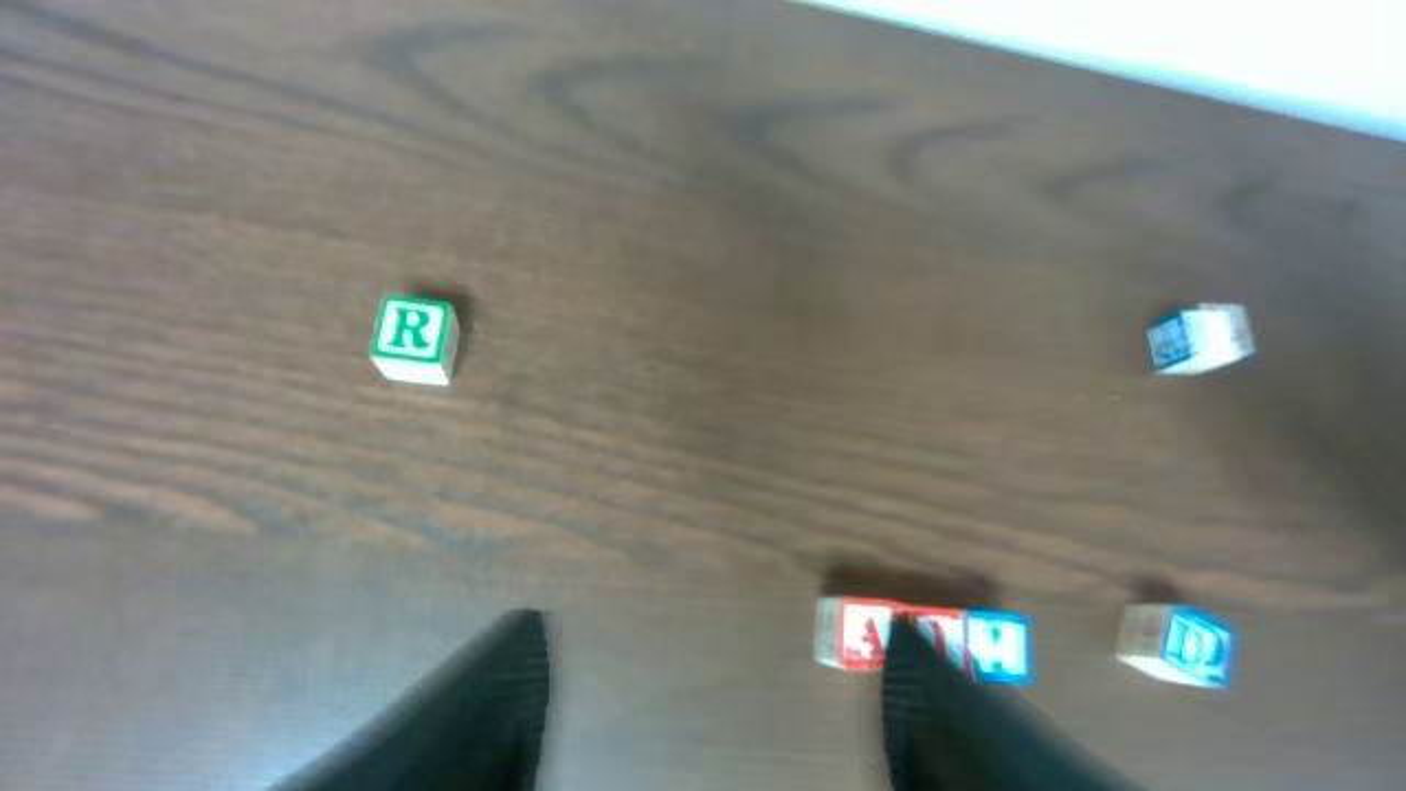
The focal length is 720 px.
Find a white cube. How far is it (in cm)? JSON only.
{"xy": [1198, 339], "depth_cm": 39.6}
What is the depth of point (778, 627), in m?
0.337
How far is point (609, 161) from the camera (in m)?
0.385
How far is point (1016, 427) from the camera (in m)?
0.391
